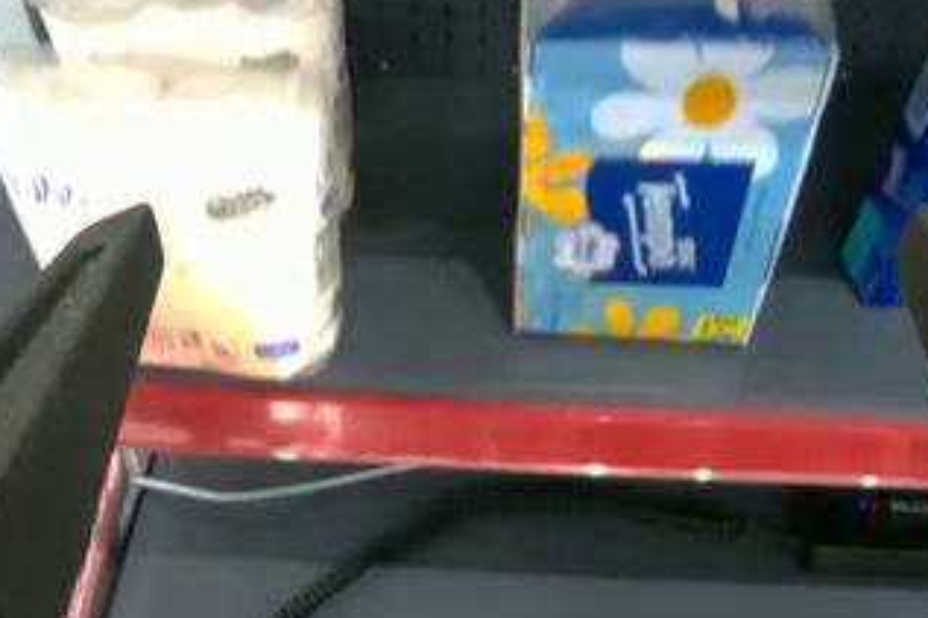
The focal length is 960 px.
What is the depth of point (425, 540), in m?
0.904
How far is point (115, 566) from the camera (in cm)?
89.3
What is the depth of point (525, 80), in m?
0.427
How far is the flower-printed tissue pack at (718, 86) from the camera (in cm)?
42.0
